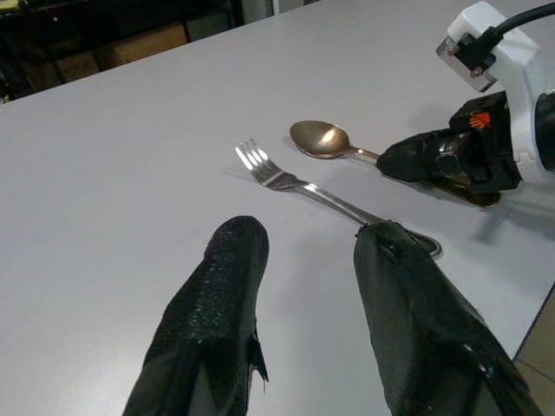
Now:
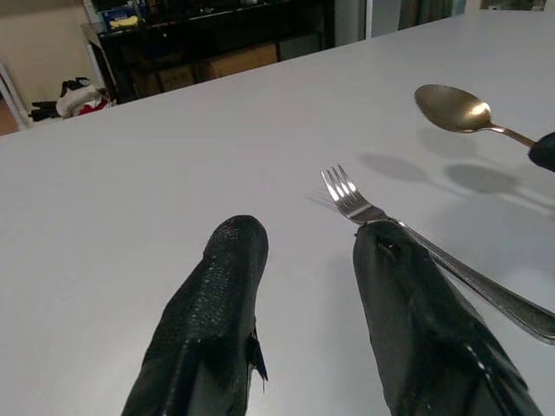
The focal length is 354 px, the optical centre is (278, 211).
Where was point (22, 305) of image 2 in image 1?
out of view
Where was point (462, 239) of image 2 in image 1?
[363, 191]
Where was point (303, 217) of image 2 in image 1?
[224, 191]
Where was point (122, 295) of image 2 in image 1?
[53, 289]
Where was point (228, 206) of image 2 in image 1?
[151, 190]
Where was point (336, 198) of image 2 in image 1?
[251, 169]
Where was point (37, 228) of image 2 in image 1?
out of view
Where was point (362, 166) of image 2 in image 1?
[275, 138]
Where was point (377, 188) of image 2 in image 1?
[290, 157]
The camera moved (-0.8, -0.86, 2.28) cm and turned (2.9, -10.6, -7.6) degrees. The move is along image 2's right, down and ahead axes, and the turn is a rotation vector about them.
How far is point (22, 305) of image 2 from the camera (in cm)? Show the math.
In image 1: out of view, so can't triangulate
Depth ~ 23.7 cm
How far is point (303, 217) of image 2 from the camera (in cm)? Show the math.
In image 1: (224, 191)
Lens distortion: small
Without the rotation = (224, 191) rotated by (-2.9, 10.6, 7.6) degrees = (292, 206)
Shift in x = 292 - 303 = -11 px
Pixels from centre = 292 - 278 = 14 px
Depth = (focal length * move right - pixels from centre * move ahead) / shift = (354 * (-0.8) - 14 * 2.28) / (-11) = (-283.2 - 31.92) / (-11) = -315.12 / (-11) = 28.6 cm
